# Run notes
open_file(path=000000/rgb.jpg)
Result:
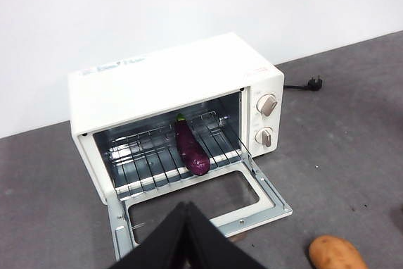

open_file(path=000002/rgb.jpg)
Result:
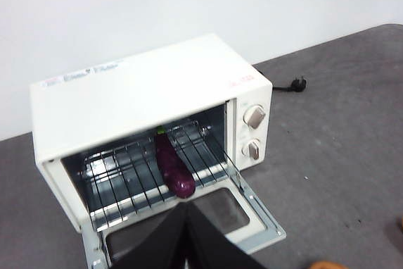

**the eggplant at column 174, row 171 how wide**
1.6 inches.

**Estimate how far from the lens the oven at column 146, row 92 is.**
19.8 inches.

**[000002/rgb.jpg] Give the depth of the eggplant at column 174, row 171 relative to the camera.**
19.5 inches.

